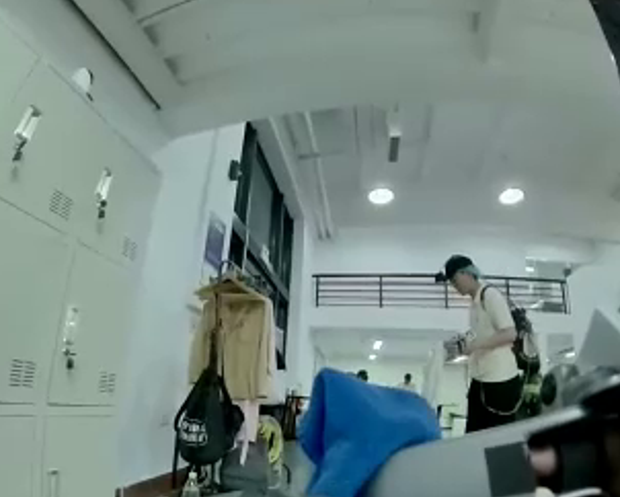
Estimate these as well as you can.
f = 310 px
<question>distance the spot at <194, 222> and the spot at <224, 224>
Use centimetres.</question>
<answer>54.2 centimetres</answer>
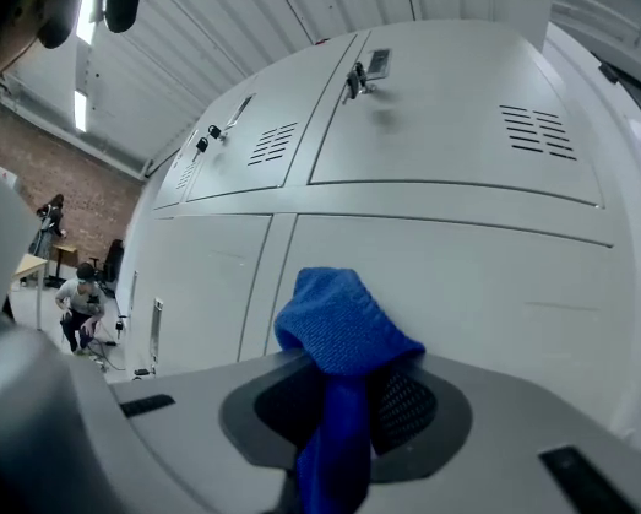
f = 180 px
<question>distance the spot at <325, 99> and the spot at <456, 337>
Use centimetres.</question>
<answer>29.2 centimetres</answer>
